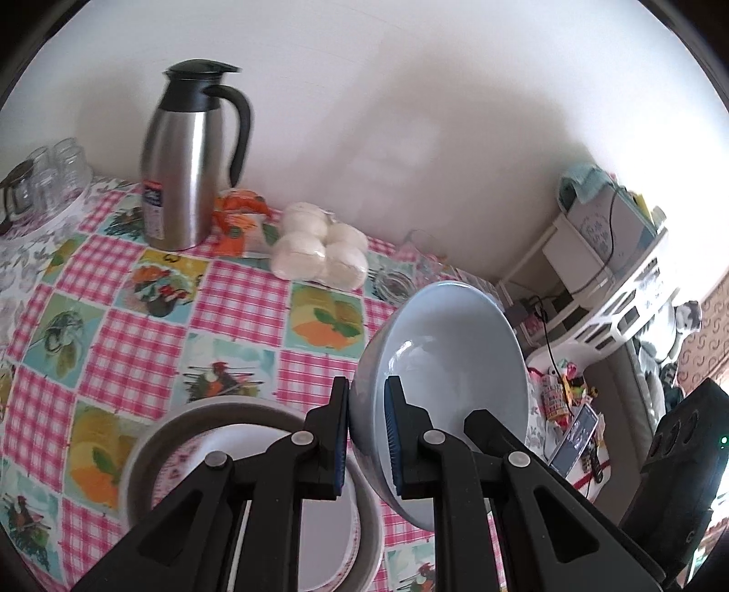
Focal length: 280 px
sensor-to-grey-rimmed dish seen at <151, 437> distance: 16.3 centimeters.
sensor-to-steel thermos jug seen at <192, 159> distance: 26.6 centimeters.
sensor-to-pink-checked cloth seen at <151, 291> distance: 29.5 centimeters.
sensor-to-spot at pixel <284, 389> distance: 31.4 centimeters.
